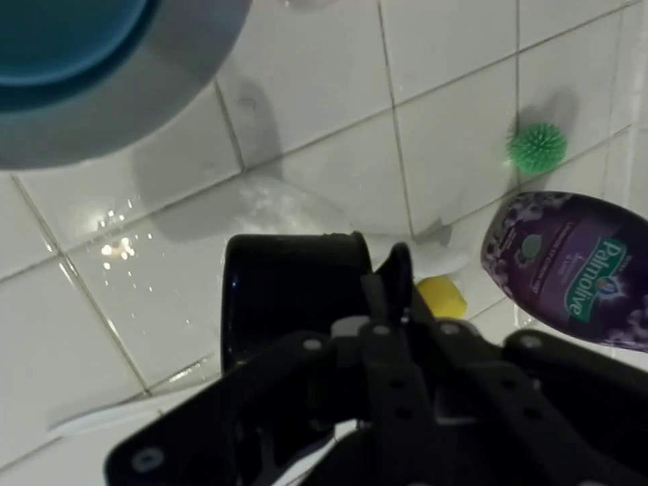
The camera is separated from point column 16, row 176 by 238 mm.
Along the camera's viewing axis, point column 403, row 44 is 320 mm out.
Of point column 634, row 257 and point column 180, row 133, the camera is farther from point column 634, row 257.
From the viewpoint of this photo, point column 1, row 193 is 237 mm away.
A string stretched from point column 244, row 65 to point column 180, row 133 would measure 52 mm.
The image puts point column 404, row 78 at a depth of 330 mm.
